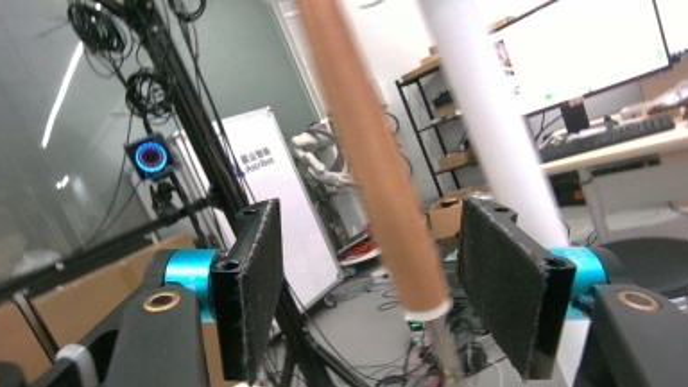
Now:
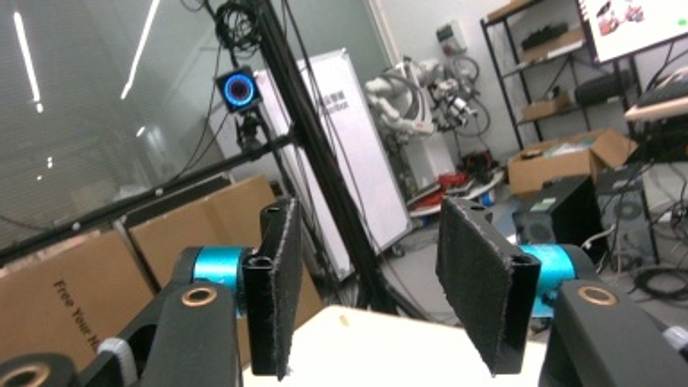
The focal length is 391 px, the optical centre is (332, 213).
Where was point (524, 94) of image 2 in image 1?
[439, 146]
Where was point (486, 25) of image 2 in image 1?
[401, 85]
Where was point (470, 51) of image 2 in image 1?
[389, 107]
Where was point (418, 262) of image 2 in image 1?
[351, 312]
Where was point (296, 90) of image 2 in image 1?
[213, 154]
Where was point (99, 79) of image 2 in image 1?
[4, 137]
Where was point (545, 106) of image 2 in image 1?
[458, 157]
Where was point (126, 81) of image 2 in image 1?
[36, 138]
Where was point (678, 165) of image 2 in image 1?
[565, 209]
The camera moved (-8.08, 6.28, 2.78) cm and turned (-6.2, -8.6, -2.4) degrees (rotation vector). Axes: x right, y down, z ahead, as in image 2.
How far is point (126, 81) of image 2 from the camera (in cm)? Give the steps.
Match in image 1: (36, 138)
Lens distortion: small
Corrected for the turn = (36, 138) rotated by (6.2, 8.6, 2.4) degrees = (117, 92)
Shift in y = 92 − 81 = 11 px
Pixels from centre = 92 − 213 = -121 px
Depth = (focal length × move down − pixels from centre × move ahead) / shift = (391 × 6.28 − (-121) × 2.78) / 11 = (2455.48 − (-336.38)) / 11 = 2791.86 / 11 = 253.8 cm
